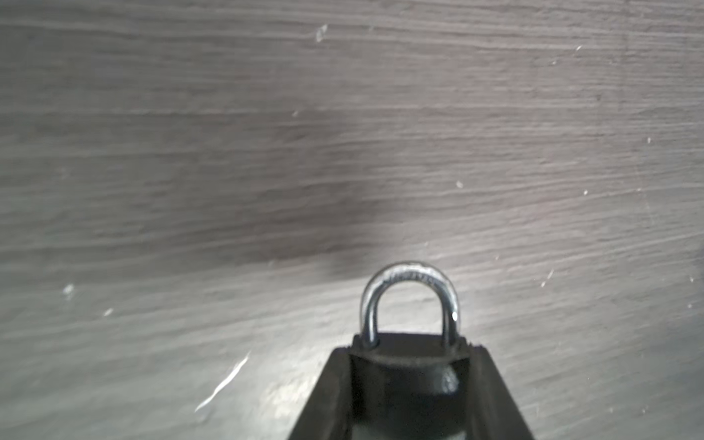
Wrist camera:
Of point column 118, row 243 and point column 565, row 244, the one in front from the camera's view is point column 118, row 243.
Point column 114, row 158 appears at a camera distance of 11.9 cm.
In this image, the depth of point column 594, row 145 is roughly 14.0 cm.
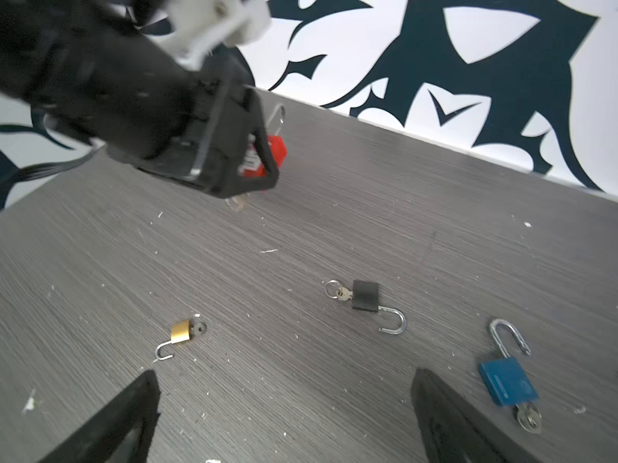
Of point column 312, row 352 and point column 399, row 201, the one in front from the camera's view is point column 312, row 352.
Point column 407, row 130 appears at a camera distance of 54.8 cm.
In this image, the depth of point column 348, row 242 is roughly 36.6 cm.
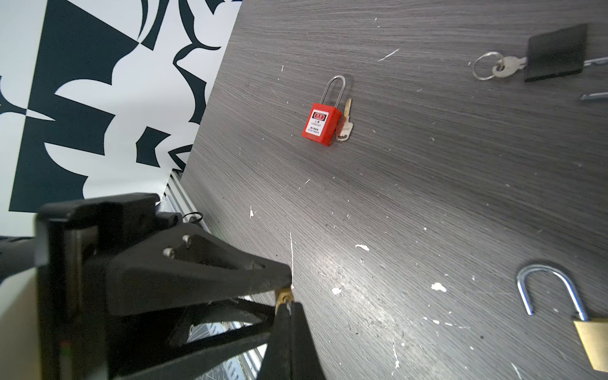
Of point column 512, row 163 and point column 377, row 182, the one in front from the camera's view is point column 512, row 163.
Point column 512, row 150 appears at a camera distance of 17.5 cm.
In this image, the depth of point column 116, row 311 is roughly 8.3 cm.
